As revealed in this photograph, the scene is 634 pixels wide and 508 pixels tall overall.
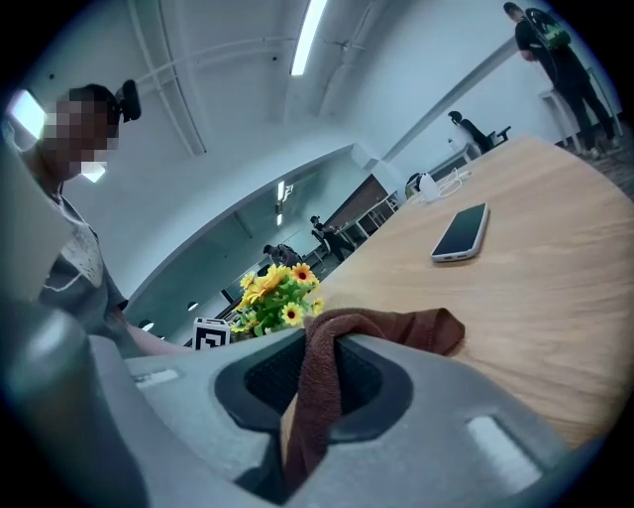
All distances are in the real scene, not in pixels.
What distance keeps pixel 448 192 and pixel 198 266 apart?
22.033ft

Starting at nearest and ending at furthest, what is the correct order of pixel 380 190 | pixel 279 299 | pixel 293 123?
pixel 279 299 → pixel 293 123 → pixel 380 190

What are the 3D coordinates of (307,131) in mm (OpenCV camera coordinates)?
(-238, -2490, 2489)

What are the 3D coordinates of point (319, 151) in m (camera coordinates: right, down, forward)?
(0.000, -1.981, 2.502)

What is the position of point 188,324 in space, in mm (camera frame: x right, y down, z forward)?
(-5040, 2659, 4380)

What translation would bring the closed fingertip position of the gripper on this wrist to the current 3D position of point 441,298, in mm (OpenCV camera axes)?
(161, 0, 49)

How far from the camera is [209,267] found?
496.1cm

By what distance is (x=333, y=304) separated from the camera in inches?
15.34

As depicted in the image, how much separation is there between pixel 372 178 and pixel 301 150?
6.228 feet

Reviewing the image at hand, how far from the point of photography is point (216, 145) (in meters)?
1.967

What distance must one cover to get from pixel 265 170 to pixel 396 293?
8.663 feet

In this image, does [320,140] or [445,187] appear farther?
[320,140]

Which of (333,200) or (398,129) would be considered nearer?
(398,129)

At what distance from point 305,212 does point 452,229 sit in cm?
587.0

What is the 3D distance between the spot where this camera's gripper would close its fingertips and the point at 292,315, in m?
0.133

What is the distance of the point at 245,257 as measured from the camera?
5493 millimetres

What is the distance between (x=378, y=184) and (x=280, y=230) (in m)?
4.100

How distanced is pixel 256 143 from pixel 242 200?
1.157 meters

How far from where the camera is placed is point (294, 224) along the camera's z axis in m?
6.144

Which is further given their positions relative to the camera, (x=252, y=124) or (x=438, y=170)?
(x=252, y=124)

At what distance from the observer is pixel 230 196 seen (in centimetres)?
199.0

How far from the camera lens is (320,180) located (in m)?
4.872

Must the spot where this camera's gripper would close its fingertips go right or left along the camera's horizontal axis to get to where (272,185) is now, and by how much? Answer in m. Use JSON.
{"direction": "left", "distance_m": 0.778}

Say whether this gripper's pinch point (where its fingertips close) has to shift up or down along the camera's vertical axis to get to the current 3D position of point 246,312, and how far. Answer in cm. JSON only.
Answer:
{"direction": "down", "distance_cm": 5.2}

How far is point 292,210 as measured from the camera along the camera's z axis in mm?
6151

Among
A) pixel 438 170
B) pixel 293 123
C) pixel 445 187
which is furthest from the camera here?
pixel 293 123

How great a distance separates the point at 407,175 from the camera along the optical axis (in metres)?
2.699
